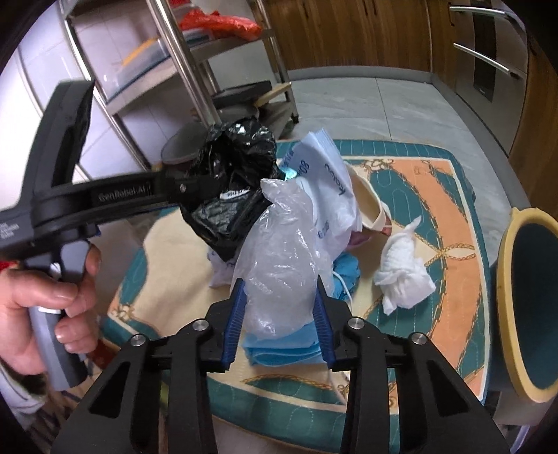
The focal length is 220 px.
Q1. I'd like to know the distance between the crumpled white tissue @ (400, 275) and the white printed bag @ (327, 182). Tell me briefly.
A1. My estimate is 10.3 centimetres.

Q2. What's the 3D distance the point at (261, 53) to the steel rack @ (181, 63)? Tell me briefly.
A2. Just about 129.4 centimetres.

Q3. Not the pixel distance, the real one: how far is the point at (231, 356) from the point at (243, 92)? Tell me briefly.
A3. It's about 77.1 centimetres.

Q4. Which of the white printed bag @ (327, 182) and the crumpled white tissue @ (400, 275) is at the front, depth-wise? Tell me briefly.
A4. That's the crumpled white tissue.

Q5. Compare the depth of the point at (261, 53) and the steel rack @ (181, 63); which is closer to the camera? Tell me briefly.
A5. That's the steel rack @ (181, 63).

